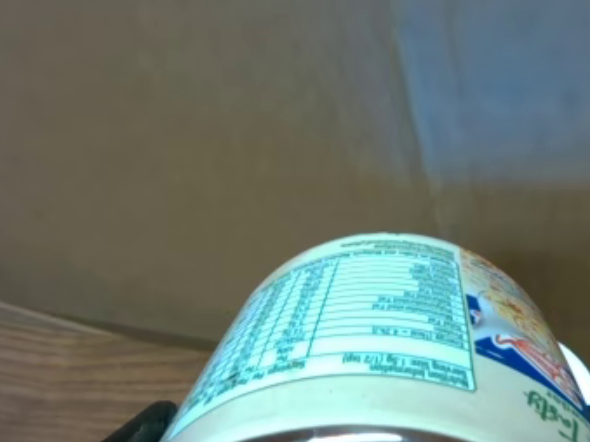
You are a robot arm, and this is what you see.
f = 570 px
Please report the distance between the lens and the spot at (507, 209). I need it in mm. 175
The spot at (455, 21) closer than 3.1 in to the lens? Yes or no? No.
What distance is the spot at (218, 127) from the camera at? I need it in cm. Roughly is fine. 21
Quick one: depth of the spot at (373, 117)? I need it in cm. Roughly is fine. 18
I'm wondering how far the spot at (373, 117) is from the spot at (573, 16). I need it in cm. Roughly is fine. 7
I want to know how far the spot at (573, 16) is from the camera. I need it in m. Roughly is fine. 0.13
